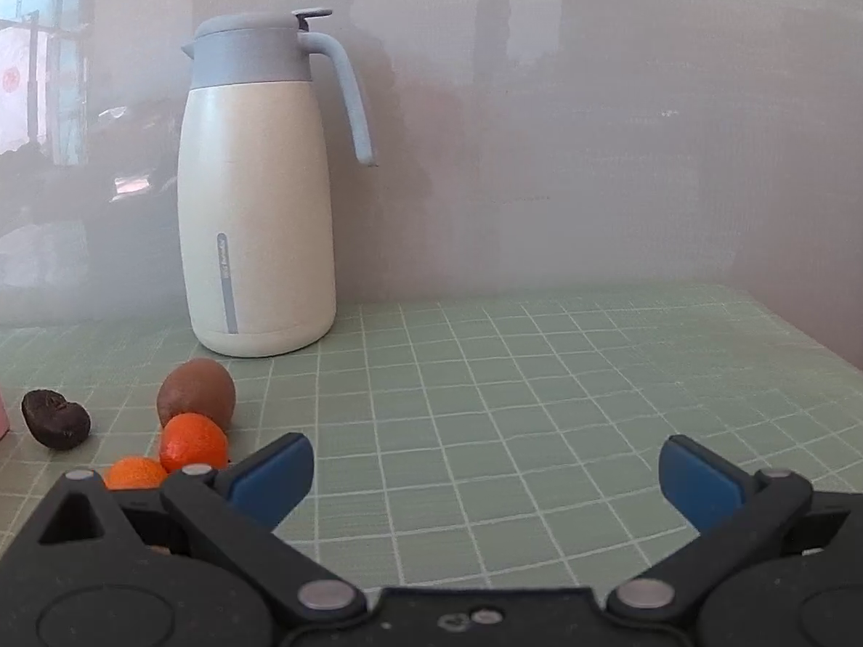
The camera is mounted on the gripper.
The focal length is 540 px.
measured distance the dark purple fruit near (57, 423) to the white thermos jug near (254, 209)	7.9 in
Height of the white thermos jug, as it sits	9.7 in
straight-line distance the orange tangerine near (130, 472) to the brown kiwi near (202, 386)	3.0 in
